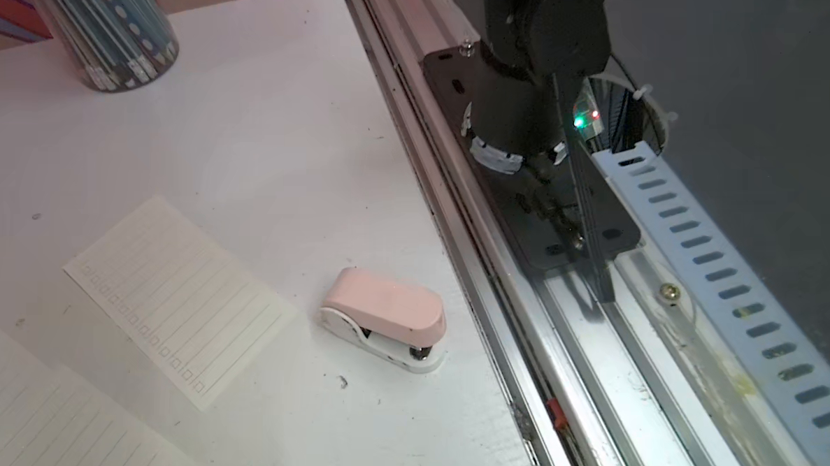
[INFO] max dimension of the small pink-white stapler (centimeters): 5.9
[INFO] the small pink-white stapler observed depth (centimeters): 22.1
